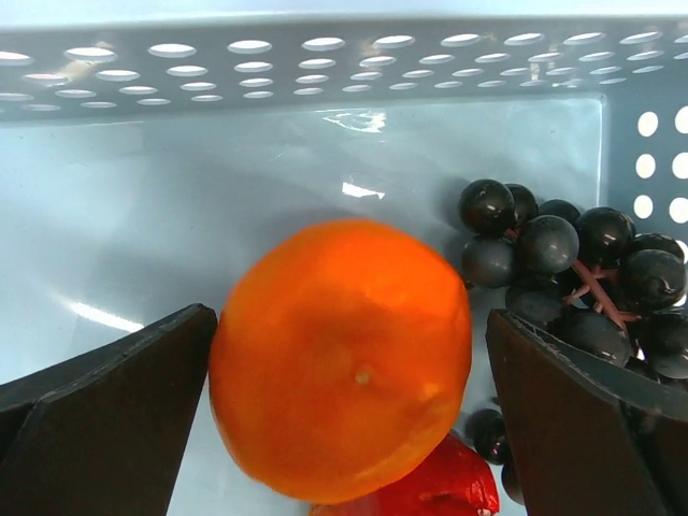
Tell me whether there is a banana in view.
No, there isn't.
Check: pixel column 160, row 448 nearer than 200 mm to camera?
yes
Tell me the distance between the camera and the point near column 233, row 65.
Looks like 107 mm.
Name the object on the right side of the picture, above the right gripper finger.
It is a bunch of dark, shiny grapes that look artificial.
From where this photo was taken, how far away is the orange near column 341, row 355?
117 mm from the camera.
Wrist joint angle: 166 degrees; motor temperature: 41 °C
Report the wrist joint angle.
166 degrees
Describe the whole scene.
A grey container with rows of holes in its sides holds a round orange fruit, a bunch of dark grapes and a shiny red item. Two dark gripper fingers reach in from the left and right, on either side of the orange fruit.
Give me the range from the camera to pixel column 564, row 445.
I'd estimate 88 mm.
